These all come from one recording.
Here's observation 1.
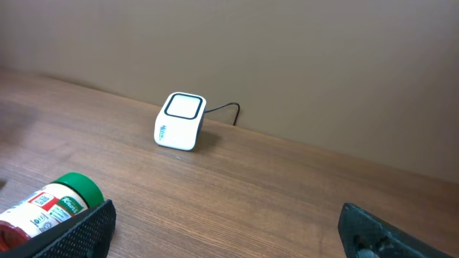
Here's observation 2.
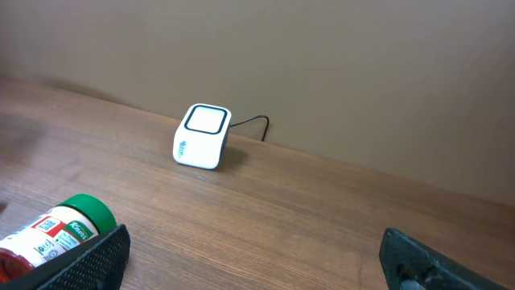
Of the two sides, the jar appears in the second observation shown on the left.
